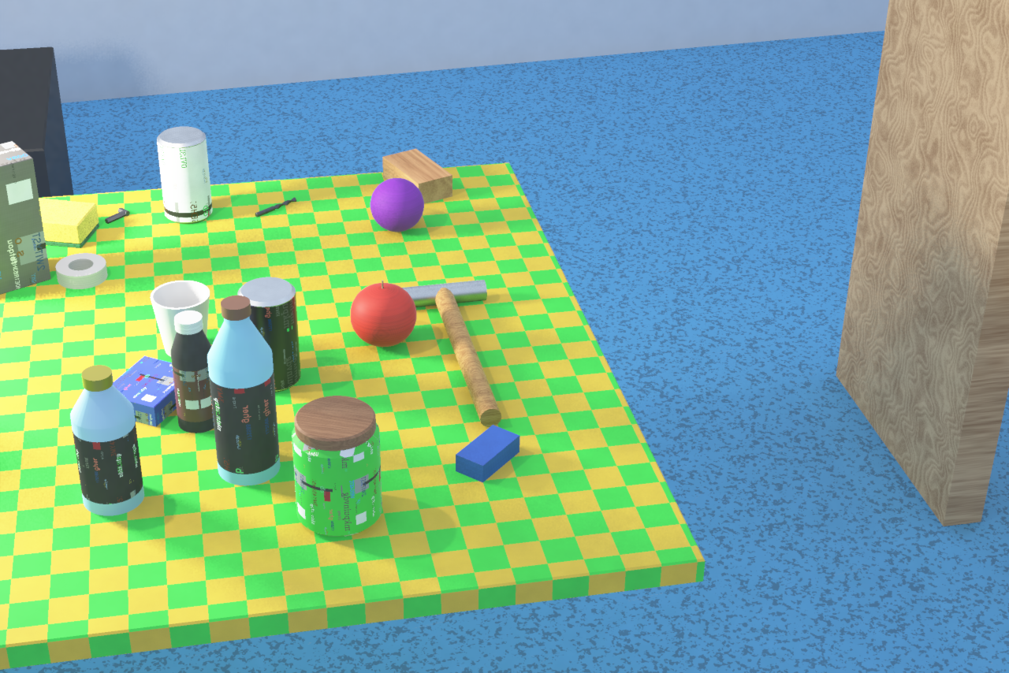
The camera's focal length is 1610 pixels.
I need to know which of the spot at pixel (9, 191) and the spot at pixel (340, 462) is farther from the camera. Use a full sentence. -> Of the spot at pixel (9, 191) and the spot at pixel (340, 462), the more distant from the viewpoint is the spot at pixel (9, 191).
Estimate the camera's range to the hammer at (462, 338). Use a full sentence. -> Relative to the camera, the hammer at (462, 338) sits at a depth of 1.94 metres.
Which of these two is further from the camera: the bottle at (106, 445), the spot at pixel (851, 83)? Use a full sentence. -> Of the bottle at (106, 445) and the spot at pixel (851, 83), the one farther from the camera is the spot at pixel (851, 83).
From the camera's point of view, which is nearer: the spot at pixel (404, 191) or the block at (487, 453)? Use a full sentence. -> In the depth comparison of the spot at pixel (404, 191) and the block at (487, 453), the closer one is the block at (487, 453).
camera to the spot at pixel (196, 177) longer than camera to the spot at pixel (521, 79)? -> No.
